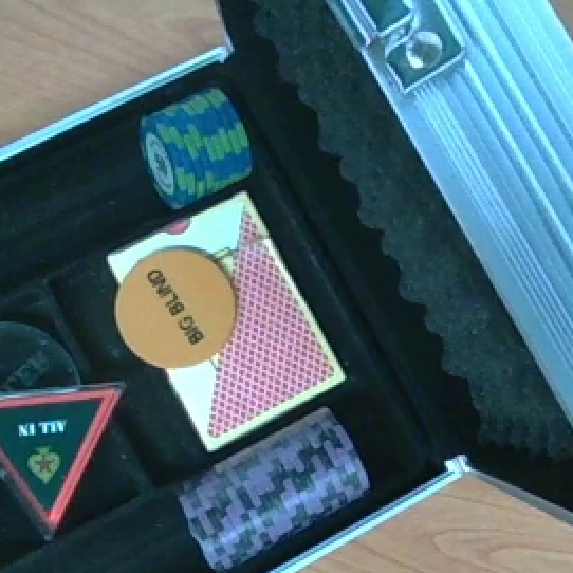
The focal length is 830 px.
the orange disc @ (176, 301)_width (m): 0.05
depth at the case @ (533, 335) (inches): 5
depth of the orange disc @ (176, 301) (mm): 337
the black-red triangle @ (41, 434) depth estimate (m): 0.34
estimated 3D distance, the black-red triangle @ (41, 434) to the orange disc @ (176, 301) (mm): 77
